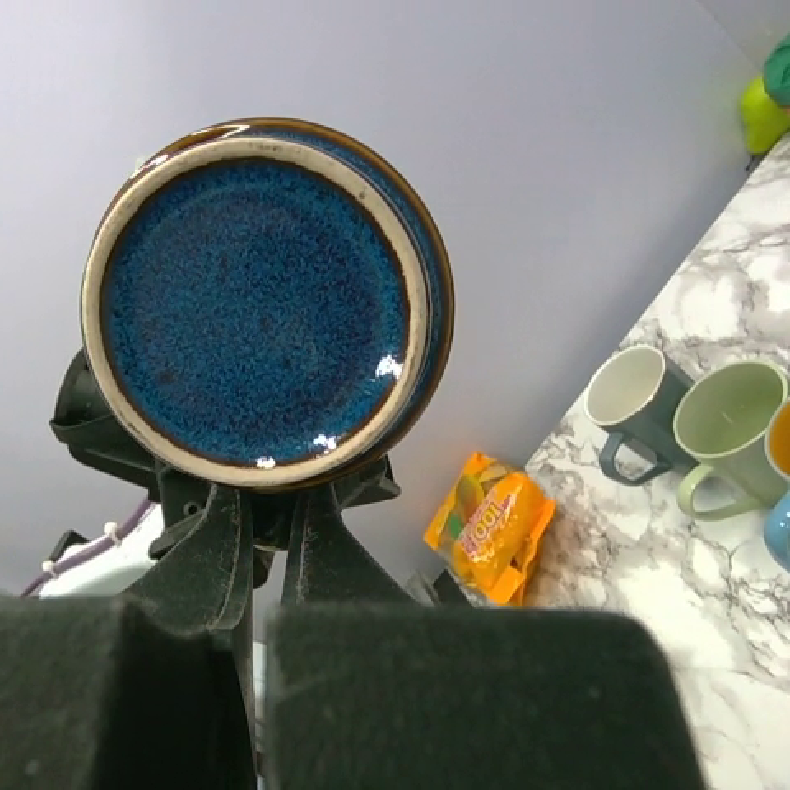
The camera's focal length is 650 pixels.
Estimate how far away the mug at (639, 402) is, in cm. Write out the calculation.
Actual size ≈ 11.5 cm
Opposite edges: (626, 350), (659, 474)
Size in the image = √((659 - 626)² + (474 - 350)²) = 128 px
Distance from the camera = focal length · actual size / size in the image = 650 · 11.5 / 128 = 58.4 cm
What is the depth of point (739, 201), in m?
0.742
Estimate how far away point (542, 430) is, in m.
0.840
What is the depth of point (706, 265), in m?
0.730
